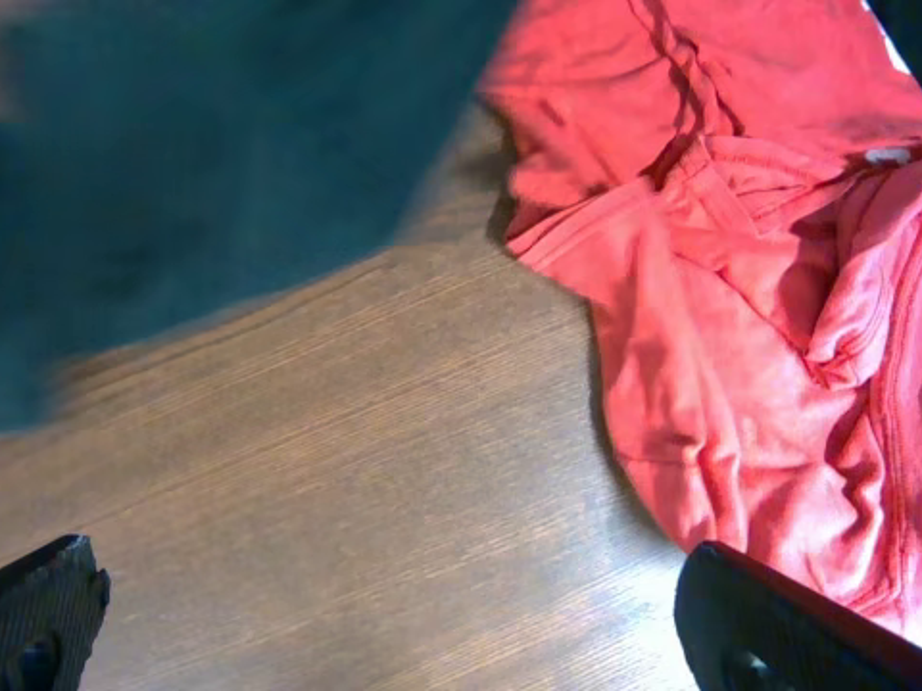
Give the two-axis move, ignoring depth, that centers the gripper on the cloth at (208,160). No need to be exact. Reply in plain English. The lateral and vertical move bringing the gripper in line with the cloth at (208,160) is 0.12 m to the left and 0.01 m up.
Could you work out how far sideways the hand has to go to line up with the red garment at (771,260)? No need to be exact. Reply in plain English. For the fingers to line up with the red garment at (771,260), the hand should shift 0.21 m to the right.
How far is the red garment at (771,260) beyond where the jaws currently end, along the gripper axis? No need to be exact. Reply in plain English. Looking down the gripper's axis, the fingertips are behind the red garment at (771,260) by 0.26 m.
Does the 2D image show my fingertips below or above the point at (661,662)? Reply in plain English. In the 2D image, the fingertips are above the point at (661,662).
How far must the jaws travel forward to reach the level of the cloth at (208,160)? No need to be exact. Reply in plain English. Projected onto the approach axis, the distance from the fingertips to the cloth at (208,160) comes to 0.34 m.
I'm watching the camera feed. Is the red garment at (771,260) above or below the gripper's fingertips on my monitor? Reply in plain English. The red garment at (771,260) appears above the gripper's fingertips in the camera image.
